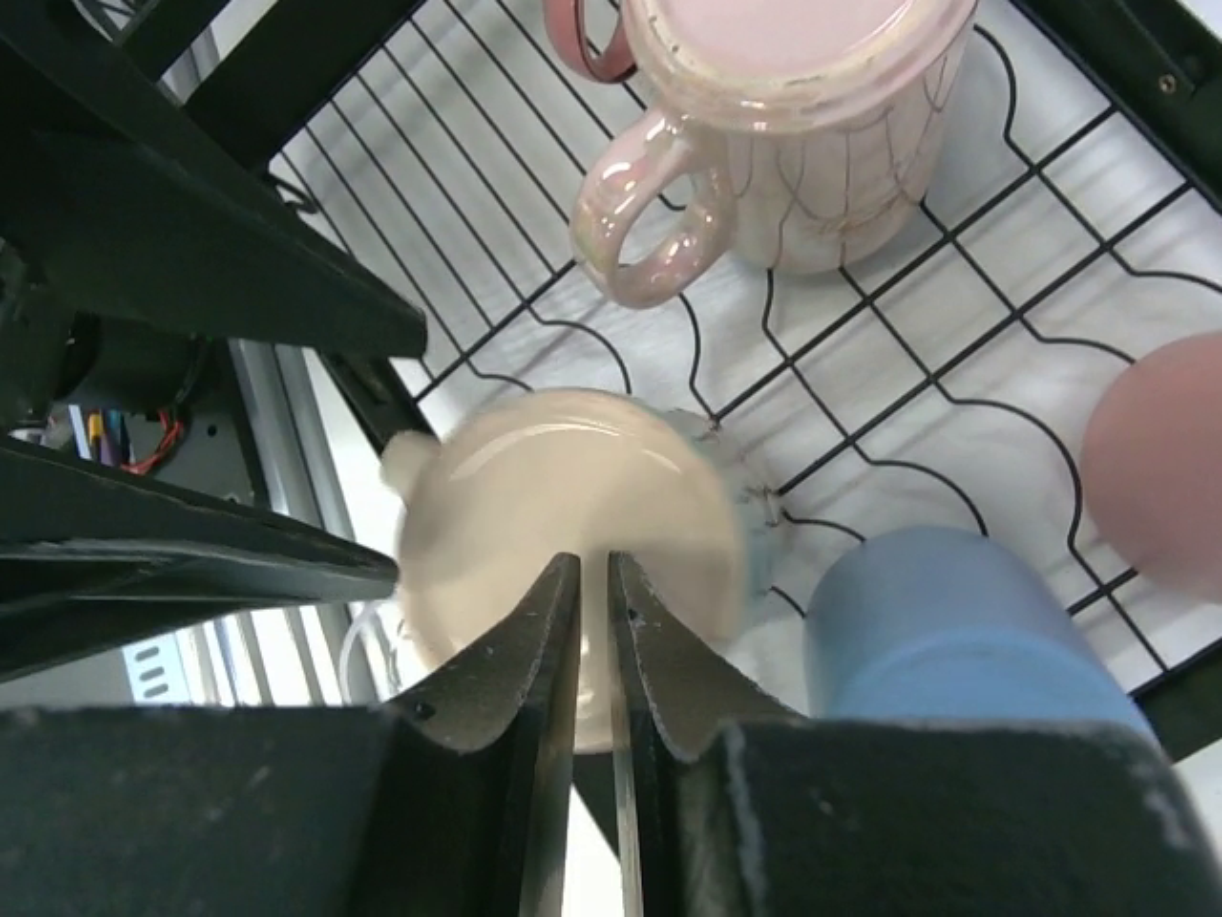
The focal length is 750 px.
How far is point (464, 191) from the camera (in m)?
0.331
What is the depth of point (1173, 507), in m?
0.200
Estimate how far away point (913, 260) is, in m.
0.271
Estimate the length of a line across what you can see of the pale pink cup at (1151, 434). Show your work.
Physical size: about 7.1 cm
Edge pixels: (1151, 354), (1151, 577)
Apparent size = 577 - 354 = 223 px
